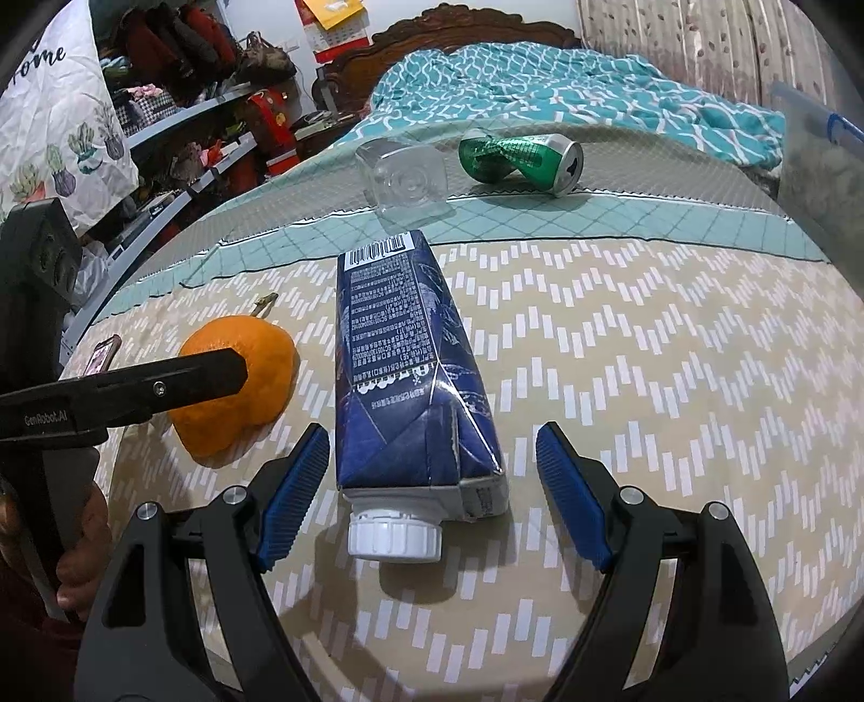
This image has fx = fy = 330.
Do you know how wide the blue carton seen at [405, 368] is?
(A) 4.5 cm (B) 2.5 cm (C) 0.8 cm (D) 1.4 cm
(A)

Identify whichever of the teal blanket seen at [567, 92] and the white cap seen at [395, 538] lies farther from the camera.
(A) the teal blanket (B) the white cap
(A)

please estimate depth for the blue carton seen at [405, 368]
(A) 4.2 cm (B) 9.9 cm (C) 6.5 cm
(B)

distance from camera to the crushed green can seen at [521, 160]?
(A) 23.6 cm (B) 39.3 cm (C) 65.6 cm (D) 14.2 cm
(A)

